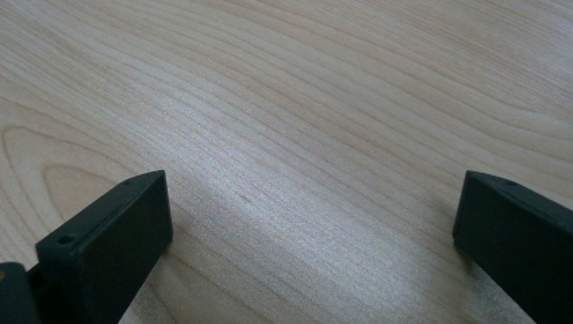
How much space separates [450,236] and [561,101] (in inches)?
3.18

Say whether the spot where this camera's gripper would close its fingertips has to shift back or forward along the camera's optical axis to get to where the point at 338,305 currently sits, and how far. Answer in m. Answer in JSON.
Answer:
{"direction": "back", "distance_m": 0.026}

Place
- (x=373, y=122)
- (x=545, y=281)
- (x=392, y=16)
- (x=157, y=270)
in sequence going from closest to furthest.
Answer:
(x=545, y=281) < (x=157, y=270) < (x=373, y=122) < (x=392, y=16)

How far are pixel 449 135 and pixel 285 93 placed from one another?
0.066 meters

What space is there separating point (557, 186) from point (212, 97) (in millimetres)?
132

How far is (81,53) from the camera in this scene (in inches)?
5.25

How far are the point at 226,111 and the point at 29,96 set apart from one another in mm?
84

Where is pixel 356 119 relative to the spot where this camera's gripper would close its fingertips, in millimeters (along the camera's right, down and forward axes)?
(19, -23, 4)

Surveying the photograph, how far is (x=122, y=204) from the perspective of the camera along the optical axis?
0.211ft

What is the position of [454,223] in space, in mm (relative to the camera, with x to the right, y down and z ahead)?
(53, 20, 93)

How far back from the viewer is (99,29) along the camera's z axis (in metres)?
0.141

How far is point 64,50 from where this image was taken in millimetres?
134

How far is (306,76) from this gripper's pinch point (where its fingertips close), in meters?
0.046

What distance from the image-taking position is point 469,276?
0.294 feet

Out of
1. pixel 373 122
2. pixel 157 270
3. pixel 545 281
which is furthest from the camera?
pixel 373 122

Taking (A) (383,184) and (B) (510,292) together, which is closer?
(B) (510,292)

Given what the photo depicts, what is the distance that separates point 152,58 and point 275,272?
0.107 metres

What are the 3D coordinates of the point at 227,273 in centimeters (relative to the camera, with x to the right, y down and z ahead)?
(-1.8, 3.4, 9.0)

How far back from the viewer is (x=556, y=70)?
5.00 inches

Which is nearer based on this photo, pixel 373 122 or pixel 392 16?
pixel 373 122

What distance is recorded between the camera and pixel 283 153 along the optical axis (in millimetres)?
109

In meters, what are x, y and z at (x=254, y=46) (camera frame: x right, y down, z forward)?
(-0.014, -0.053, 0.135)

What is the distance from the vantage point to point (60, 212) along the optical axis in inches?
3.90

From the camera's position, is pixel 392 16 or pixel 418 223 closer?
pixel 418 223

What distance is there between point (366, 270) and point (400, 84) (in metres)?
0.078

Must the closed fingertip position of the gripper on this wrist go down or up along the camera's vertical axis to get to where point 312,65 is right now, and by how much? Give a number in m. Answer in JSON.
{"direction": "up", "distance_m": 0.049}

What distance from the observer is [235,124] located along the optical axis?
4.53 inches
